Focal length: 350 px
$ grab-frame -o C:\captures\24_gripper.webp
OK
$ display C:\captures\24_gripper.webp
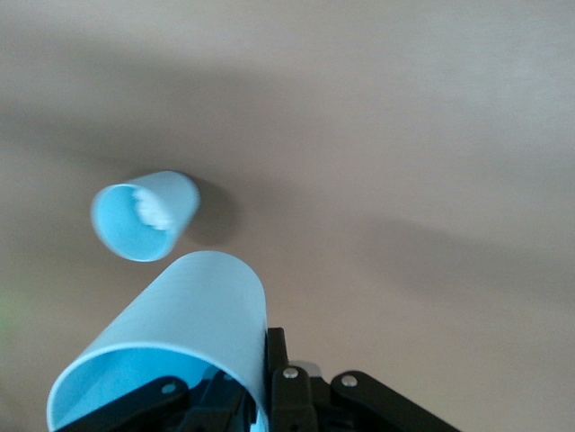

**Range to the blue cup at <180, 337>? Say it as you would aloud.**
Eleven centimetres.

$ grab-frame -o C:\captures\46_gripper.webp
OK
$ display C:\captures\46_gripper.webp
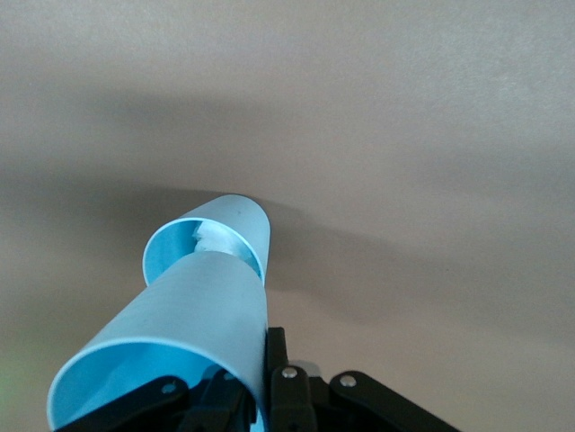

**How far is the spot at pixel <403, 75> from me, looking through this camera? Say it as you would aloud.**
Twenty-three centimetres.

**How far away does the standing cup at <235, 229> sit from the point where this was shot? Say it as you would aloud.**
Twenty centimetres.

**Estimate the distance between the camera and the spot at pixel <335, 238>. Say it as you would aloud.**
Twenty-eight centimetres.

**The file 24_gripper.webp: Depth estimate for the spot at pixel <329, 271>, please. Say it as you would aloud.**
Thirty-nine centimetres.

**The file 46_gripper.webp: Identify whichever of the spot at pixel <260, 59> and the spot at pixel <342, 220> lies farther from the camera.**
The spot at pixel <342, 220>.

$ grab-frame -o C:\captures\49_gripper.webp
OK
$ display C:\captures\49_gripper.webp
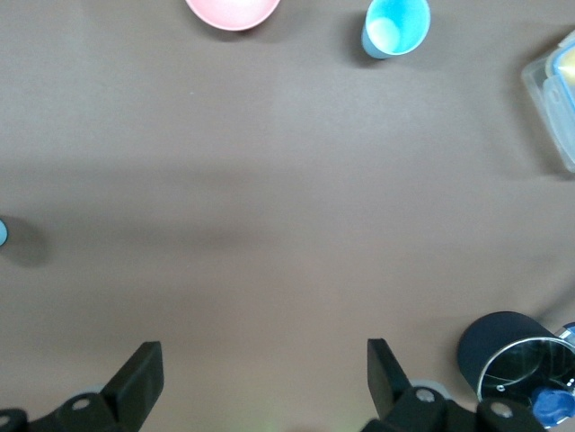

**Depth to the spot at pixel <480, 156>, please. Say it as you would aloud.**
Fifty-four centimetres.

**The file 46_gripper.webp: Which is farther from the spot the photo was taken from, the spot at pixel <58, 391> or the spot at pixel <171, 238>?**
The spot at pixel <171, 238>.

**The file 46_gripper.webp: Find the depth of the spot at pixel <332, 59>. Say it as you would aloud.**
Twenty-three centimetres.

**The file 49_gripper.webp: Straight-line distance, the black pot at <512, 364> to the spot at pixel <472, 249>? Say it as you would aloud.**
Twenty-two centimetres.

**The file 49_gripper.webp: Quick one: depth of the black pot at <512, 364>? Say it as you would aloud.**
Fifty-nine centimetres.

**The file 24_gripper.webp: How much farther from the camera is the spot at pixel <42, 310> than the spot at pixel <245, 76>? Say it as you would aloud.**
Sixteen centimetres.

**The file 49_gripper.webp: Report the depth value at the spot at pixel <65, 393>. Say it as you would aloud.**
Sixty-five centimetres.

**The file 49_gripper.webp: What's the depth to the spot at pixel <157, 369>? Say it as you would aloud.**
Fourteen centimetres.

